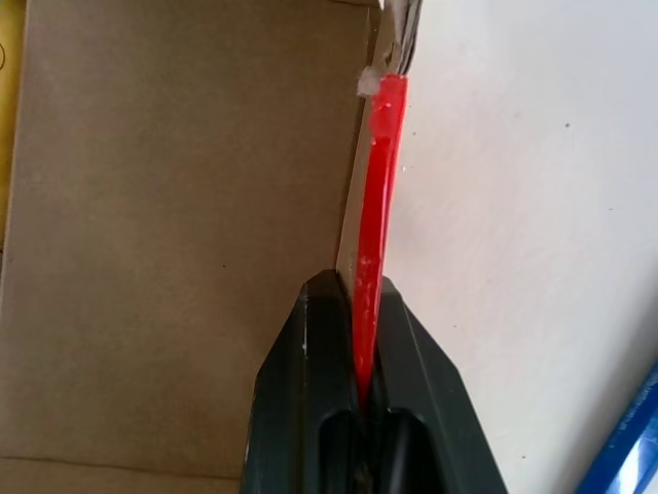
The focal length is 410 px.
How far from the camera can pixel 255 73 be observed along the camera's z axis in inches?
4.79

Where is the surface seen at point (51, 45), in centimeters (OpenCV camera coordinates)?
(-8.0, -5.9, 11.8)

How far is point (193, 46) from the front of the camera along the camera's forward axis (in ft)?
0.391

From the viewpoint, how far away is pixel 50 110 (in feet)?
0.394

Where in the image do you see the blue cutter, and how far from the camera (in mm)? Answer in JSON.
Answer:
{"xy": [627, 453], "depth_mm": 140}

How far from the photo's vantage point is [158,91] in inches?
4.75

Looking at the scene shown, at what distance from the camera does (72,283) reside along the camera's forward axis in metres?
0.124

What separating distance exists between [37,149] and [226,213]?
6.0 centimetres

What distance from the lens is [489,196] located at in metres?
0.144

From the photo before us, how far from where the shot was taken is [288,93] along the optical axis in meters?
0.122

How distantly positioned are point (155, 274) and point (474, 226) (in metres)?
0.108

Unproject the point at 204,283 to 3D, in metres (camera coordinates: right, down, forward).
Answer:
(-0.037, 0.011, 0.124)

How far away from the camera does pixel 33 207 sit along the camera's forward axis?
4.78 inches

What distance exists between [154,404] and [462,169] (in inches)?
5.09

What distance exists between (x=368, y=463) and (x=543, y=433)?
11.8cm
